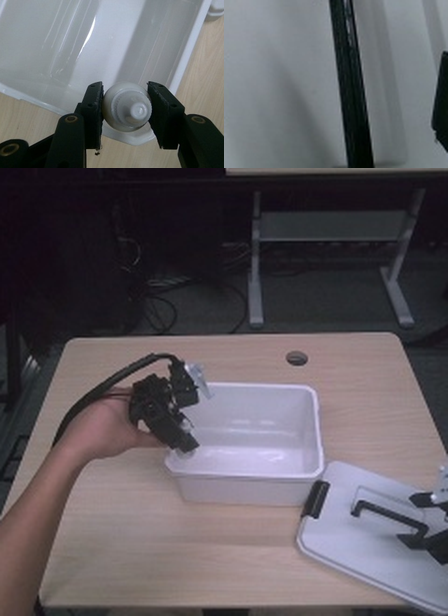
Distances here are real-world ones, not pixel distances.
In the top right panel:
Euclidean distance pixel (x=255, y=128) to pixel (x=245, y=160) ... 1.4 centimeters.
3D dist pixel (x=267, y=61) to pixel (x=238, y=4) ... 3.2 centimeters.
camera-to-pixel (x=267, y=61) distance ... 16.7 centimeters.
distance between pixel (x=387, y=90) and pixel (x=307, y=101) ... 3.8 centimeters.
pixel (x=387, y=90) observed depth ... 17.6 centimeters.
